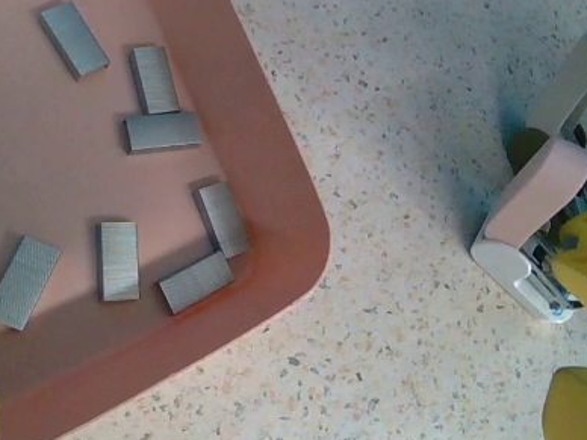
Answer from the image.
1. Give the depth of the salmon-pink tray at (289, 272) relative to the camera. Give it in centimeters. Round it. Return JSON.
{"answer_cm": 20}
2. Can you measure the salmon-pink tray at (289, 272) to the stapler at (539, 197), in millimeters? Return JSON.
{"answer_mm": 106}
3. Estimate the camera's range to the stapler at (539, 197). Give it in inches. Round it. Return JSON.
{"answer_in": 9}
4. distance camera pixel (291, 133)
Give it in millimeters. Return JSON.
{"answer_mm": 184}
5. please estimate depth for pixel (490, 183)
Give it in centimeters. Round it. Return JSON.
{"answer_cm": 29}
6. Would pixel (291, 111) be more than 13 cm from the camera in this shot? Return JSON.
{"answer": true}
